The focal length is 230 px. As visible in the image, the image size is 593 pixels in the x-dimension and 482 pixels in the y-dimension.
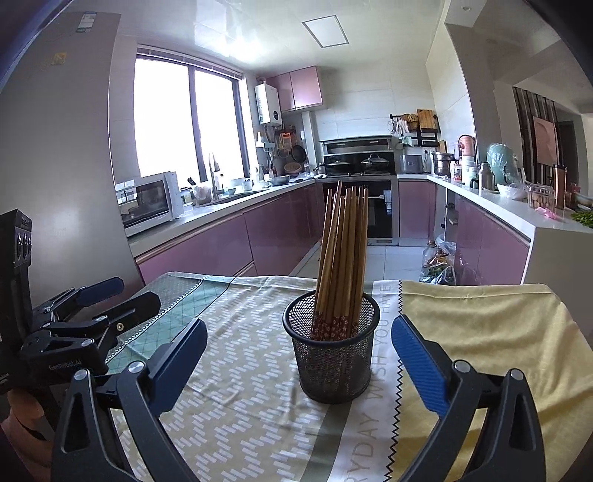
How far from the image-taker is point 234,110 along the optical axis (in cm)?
213.5

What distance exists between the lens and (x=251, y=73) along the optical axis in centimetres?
204.1

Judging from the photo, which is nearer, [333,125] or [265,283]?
[265,283]

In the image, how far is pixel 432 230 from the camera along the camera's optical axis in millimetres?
2086

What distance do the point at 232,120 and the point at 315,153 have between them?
3.796 feet

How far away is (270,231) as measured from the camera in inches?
63.45

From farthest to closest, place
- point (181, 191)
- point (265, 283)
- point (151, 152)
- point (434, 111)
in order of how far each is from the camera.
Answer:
point (434, 111) → point (181, 191) → point (151, 152) → point (265, 283)

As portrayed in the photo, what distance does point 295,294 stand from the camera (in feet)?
1.360

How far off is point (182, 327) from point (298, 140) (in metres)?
2.953

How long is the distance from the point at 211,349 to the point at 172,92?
202.1 cm

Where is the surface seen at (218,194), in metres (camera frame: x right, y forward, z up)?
(-0.644, 1.725, 0.503)

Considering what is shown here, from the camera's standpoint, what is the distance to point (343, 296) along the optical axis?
22.1 cm

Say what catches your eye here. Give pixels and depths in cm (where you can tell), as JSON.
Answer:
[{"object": "black mesh cup", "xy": [332, 356]}, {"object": "table", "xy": [481, 326], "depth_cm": 23.7}]

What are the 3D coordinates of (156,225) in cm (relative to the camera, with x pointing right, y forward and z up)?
(-71.3, 98.7, 15.9)

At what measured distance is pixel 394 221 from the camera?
7.464 feet

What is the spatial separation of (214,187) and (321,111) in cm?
188.7

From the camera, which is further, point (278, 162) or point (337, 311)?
point (278, 162)

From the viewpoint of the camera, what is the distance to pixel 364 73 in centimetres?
210.8
